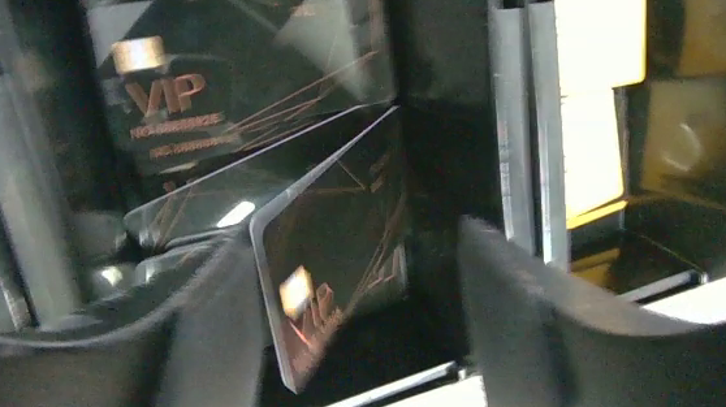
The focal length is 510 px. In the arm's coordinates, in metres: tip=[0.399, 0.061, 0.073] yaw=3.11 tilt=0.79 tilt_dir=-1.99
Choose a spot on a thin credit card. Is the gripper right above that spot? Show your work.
Thin credit card: pixel (354, 228)
Spot straight below the gripper: (343, 209)
Error right in the image ≈ 0.005 m
Error up in the image ≈ -0.009 m
Image right, in the arm's axes = (cos(yaw), sin(yaw)) = (cos(3.11), sin(3.11)) = (-1.000, 0.032)
Image up, in the arm's axes = (-sin(yaw), cos(yaw)) = (-0.032, -1.000)
Move = error right * image right + error up * image up = 0.005 * (-1.000, 0.032) + (-0.009) * (-0.032, -1.000) = (-0.005, 0.009) m
Goal = tip + move = (0.399, 0.061) + (-0.005, 0.009) = (0.394, 0.070) m
Distance to move = sqrt((-0.005)^2 + 0.009^2) = 0.010 m
Lined up (within 0.02 m)? 0.010 < 0.02, so yes
